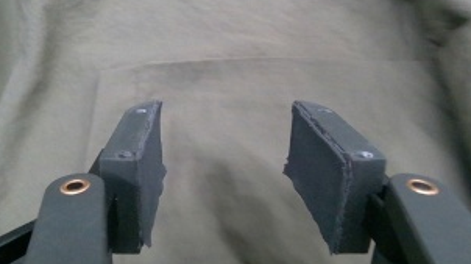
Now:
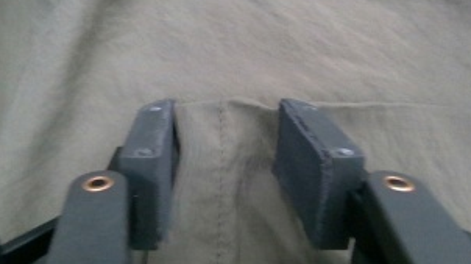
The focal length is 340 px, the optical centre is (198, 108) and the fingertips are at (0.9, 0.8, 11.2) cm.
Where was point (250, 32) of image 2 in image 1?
[175, 21]
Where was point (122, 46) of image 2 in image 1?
[83, 38]
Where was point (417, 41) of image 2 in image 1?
[298, 17]
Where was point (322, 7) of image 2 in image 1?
out of view
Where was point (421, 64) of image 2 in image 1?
[299, 32]
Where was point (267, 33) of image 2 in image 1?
[187, 21]
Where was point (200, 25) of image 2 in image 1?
[139, 19]
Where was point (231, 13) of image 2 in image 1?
[163, 9]
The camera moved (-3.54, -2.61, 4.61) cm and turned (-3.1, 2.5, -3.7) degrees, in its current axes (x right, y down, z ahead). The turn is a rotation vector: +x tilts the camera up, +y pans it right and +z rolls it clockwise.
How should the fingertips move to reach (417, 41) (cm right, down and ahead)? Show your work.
Match in image 1: (298, 17)
Lens distortion: small
Corrected for the turn = (298, 17) rotated by (3.1, -2.5, 3.7) degrees = (290, 4)
Parallax in x = 290 − 417 = -127 px
Pixels from centre = 290 − 198 = 92 px
Depth = (focal length × move right − pixels from centre × move ahead) / parallax = (340 × (-3.54) − 92 × 4.61) / (-127) = (-1203.6 − 424.12) / (-127) = -1627.72 / (-127) = 12.8 cm
Right of the camera = (x − centre x) × depth / focal length = (417 − 198) × 12.8 / 340 = 8.2 cm
Down from the camera = (y − centre y) × depth / focal length = (41 − 108) × 12.8 / 340 = -2.5 cm
Offset = (right, down, depth) − fingertips = (8.2, -2.5, 12.8) − (0.9, 0.8, 11.2) = (7.3, -3.3, 1.6) cm
Between the fingers? no
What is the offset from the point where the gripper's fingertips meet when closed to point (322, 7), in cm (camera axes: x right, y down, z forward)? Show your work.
Match in image 1: out of view, so can't triangulate
Depth ≈ 14.4 cm
Right of the camera = (x − centre x) × depth / focal length = (322 − 198) × 14.4 / 340 = 5.3 cm
Down from the camera = (y − centre y) × depth / focal length = (7 − 108) × 14.4 / 340 = -4.3 cm
Offset = (right, down, depth) − fingertips = (5.3, -4.3, 14.4) − (0.9, 0.8, 11.2) = (4.4, -5.1, 3.2) cm
Between the fingers? no
